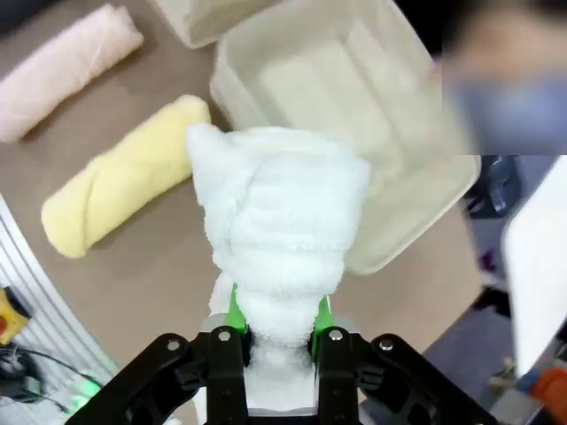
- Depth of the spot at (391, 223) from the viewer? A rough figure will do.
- 38 cm
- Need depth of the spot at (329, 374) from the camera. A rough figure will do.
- 9 cm
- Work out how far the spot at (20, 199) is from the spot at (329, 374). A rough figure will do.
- 43 cm
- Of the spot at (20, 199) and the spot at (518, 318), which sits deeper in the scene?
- the spot at (518, 318)
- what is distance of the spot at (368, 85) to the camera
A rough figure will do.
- 42 cm
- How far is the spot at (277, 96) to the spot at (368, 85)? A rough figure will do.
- 13 cm
